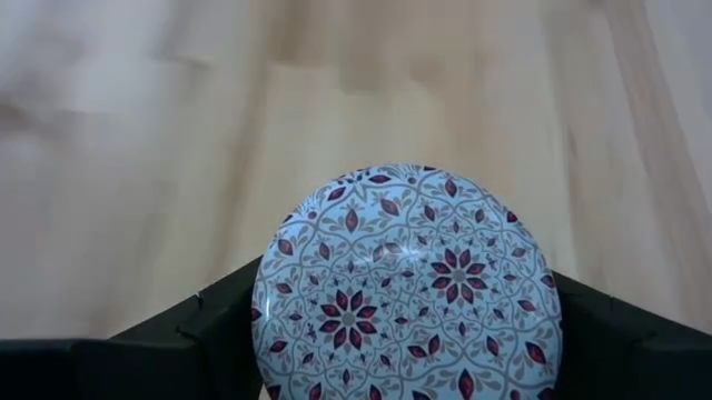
Prompt: I need to know: is the point at 339,33 nearer the camera than the point at 207,260 is?
Response: no

Prompt: what depth is the point at 554,292 at
Tell me briefly.
Response: 7.0 cm.

Prompt: From where the camera is, is the point at 567,352 the more distant one compared to the point at 220,268?
Response: no

Prompt: what depth is the point at 527,211 at
Tell me briefly.
Response: Roughly 18.6 cm from the viewpoint.

Prompt: From where this photo was taken, how far away is the point at 89,375? Tell me briefly.
Response: That's 3.7 cm.

